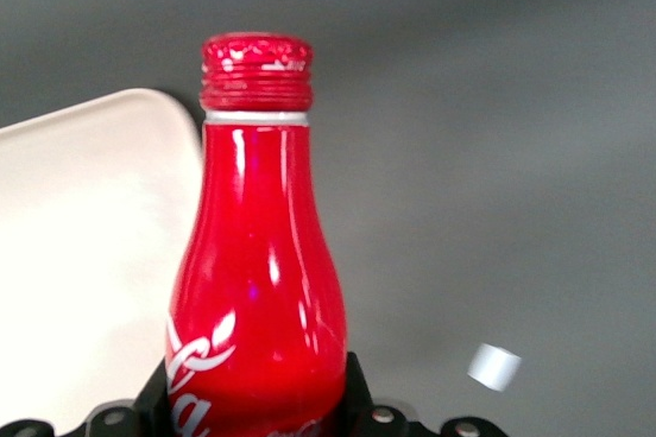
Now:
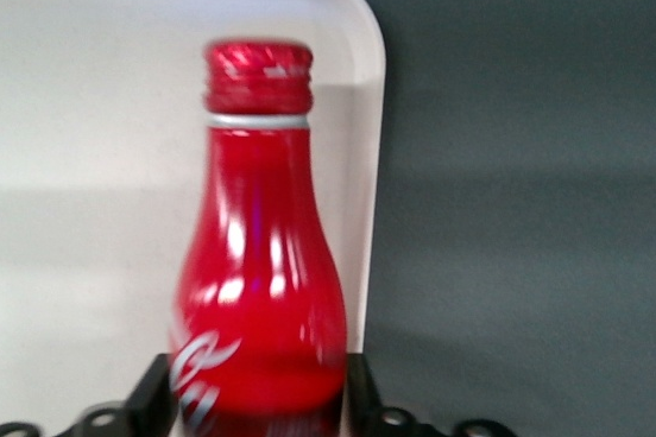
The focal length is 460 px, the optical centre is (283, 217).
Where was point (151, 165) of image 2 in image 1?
[90, 216]
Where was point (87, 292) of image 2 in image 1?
[81, 297]
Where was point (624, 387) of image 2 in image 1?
[393, 251]
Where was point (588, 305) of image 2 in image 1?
[354, 212]
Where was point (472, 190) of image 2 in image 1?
hidden
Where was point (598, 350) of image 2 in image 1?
[370, 235]
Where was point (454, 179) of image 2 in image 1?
hidden
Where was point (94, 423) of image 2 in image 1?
on the gripper
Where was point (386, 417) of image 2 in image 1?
on the gripper
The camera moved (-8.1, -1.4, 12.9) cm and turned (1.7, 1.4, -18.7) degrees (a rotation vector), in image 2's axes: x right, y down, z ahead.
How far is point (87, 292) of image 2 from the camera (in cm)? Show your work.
Same point in image 1: (81, 297)
Lens distortion: small
Without the rotation = (81, 297) rotated by (-1.7, -1.4, 18.7) degrees = (49, 240)
Shift in y = 240 - 292 = -52 px
Pixels from centre = 240 - 217 = 23 px
Depth = (focal length × move down - pixels from centre × move ahead) / shift = (460 × (-1.4) - 23 × 12.9) / (-52) = (-644 - 296.7) / (-52) = -940.7 / (-52) = 18.1 cm
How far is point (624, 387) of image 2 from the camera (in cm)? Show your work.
Same point in image 1: (393, 251)
Lens distortion: small
Without the rotation = (393, 251) rotated by (-1.7, -1.4, 18.7) degrees = (363, 296)
Shift in x = 363 - 624 = -261 px
Pixels from centre = 363 - 283 = 80 px
Depth = (focal length × move right - pixels from centre × move ahead) / shift = (460 × (-8.1) - 80 × 12.9) / (-261) = (-3726 - 1032) / (-261) = -4758 / (-261) = 18.2 cm
